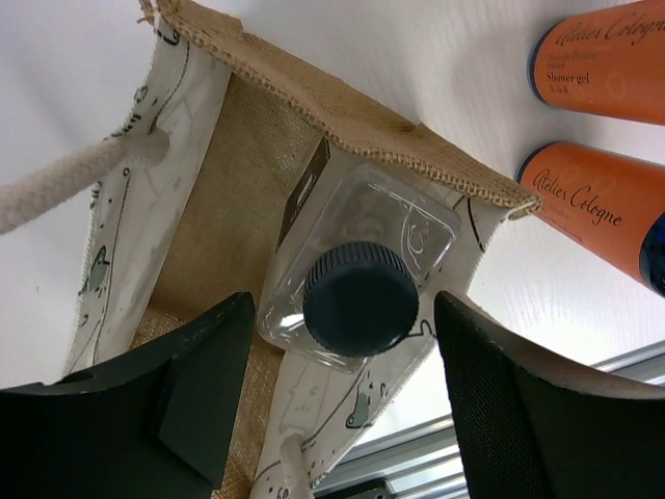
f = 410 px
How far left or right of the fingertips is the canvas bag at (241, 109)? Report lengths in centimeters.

Left 6.5 centimeters.

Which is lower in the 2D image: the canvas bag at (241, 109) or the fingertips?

The fingertips.

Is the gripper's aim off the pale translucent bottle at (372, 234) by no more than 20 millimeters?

No.

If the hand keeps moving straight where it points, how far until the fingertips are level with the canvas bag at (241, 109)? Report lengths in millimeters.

Around 155 millimeters.

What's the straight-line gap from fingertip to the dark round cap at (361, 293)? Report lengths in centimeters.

Around 3.2 centimeters.

